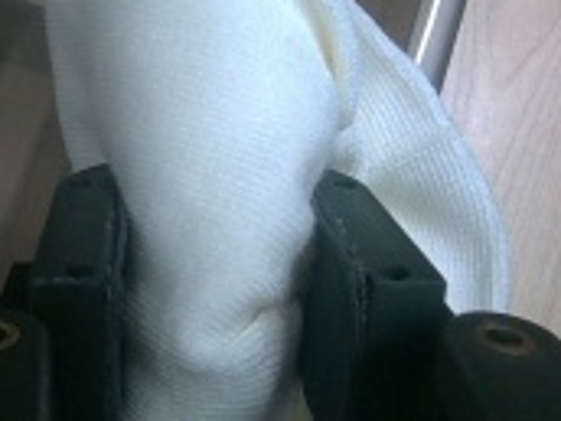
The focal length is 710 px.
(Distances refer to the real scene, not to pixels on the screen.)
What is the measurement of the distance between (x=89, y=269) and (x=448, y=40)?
0.327 feet

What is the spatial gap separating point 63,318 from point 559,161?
20.0 cm

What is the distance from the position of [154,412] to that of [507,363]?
0.042 meters

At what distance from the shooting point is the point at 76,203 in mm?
88

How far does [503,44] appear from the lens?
24.3 centimetres

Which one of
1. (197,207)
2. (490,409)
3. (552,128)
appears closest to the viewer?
(490,409)

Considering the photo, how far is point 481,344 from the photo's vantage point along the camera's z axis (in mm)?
75

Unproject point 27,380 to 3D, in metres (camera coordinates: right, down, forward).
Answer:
(-0.023, 0.016, 0.062)

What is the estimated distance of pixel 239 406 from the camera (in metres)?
0.090

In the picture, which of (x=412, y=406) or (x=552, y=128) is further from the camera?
(x=552, y=128)

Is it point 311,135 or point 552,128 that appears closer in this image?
point 311,135

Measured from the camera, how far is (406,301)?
0.259ft

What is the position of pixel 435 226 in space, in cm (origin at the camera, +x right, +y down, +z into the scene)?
(2.2, 0.2, 11.1)

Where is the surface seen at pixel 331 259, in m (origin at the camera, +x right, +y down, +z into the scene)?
(0.006, 0.006, 0.087)

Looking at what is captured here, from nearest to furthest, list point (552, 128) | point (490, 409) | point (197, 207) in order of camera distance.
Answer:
point (490, 409) → point (197, 207) → point (552, 128)

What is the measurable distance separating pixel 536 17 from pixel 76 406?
8.47 inches

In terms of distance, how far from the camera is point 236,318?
0.289 feet

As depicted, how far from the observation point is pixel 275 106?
9.2 centimetres

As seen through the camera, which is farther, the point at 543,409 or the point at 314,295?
the point at 314,295

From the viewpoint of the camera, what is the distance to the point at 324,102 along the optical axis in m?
0.098

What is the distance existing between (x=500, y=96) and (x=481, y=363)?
18.2 cm

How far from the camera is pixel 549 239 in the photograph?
9.29 inches

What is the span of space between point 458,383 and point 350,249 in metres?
0.020
